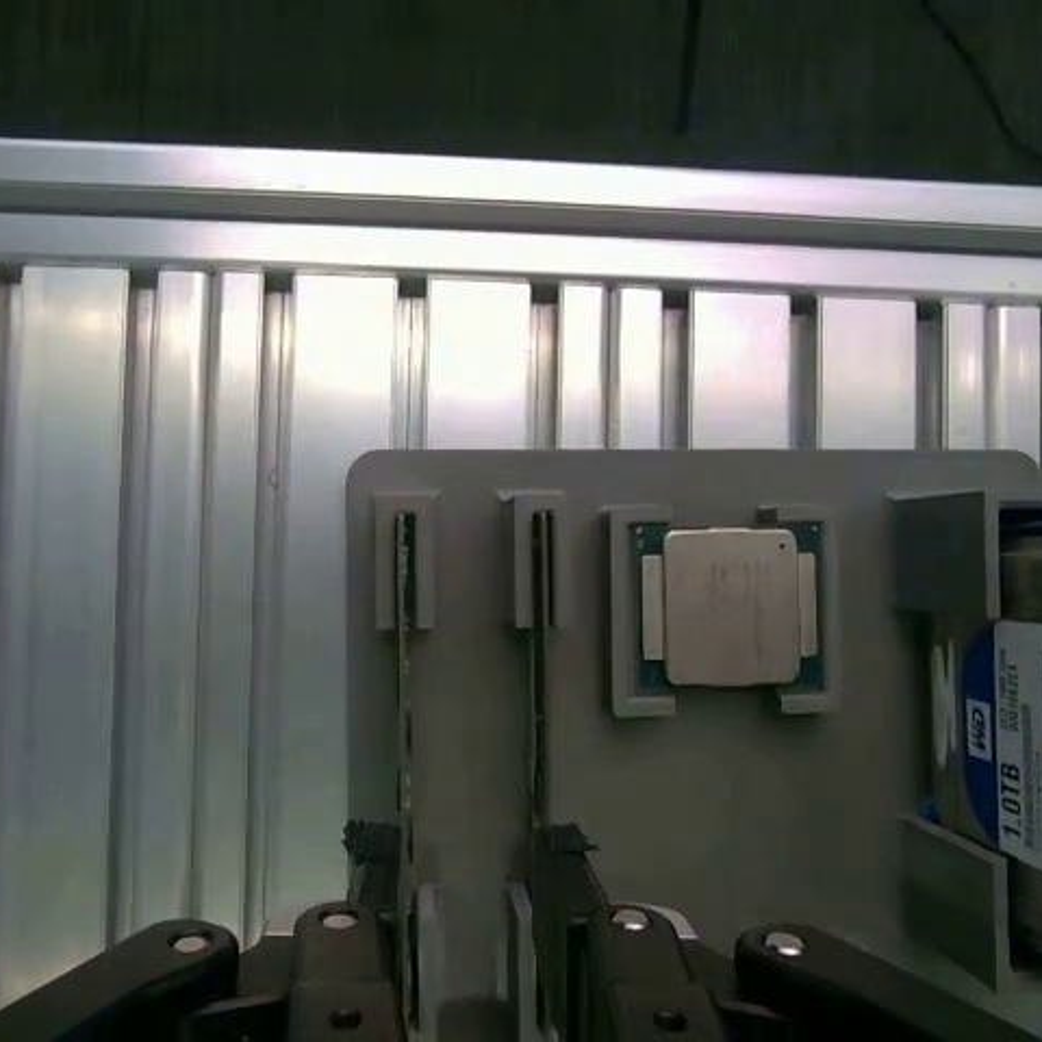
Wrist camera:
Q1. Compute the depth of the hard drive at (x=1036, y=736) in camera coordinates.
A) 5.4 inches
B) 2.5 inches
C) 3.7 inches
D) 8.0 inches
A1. D

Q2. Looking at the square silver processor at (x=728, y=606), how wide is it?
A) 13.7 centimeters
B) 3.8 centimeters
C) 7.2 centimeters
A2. B

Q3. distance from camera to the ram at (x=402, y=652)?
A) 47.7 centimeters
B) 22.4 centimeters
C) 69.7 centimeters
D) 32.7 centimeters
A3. B

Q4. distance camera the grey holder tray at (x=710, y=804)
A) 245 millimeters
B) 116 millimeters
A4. A

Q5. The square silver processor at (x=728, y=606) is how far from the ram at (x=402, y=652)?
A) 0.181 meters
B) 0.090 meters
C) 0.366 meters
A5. B

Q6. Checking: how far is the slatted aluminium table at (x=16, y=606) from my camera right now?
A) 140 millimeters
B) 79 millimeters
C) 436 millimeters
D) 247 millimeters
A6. D

